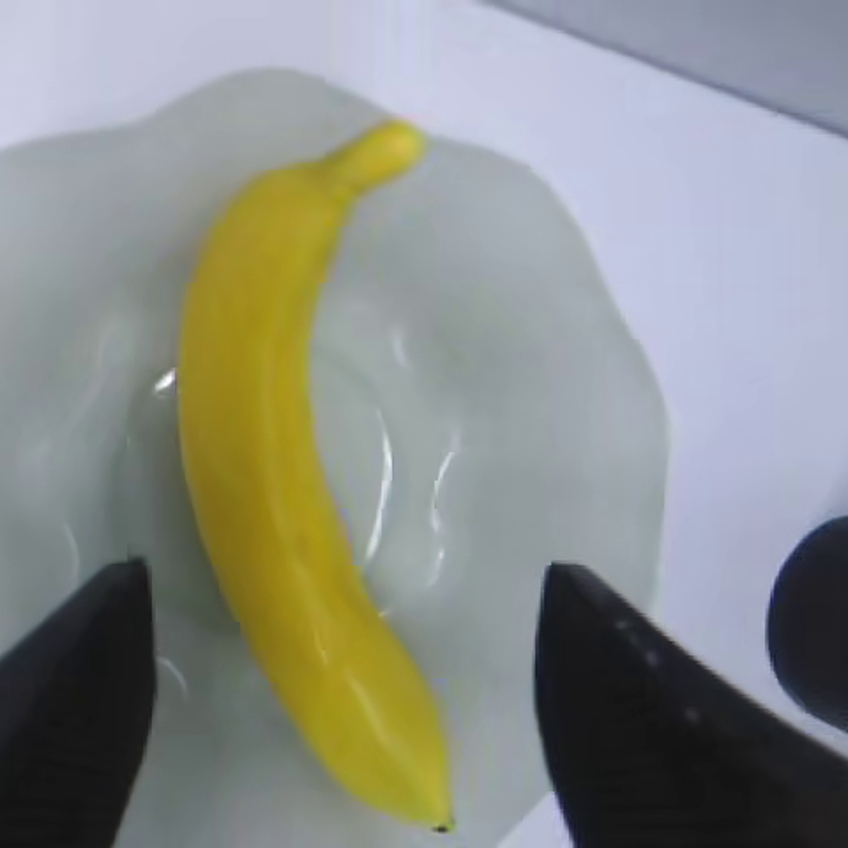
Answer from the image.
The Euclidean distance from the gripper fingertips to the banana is twelve centimetres.
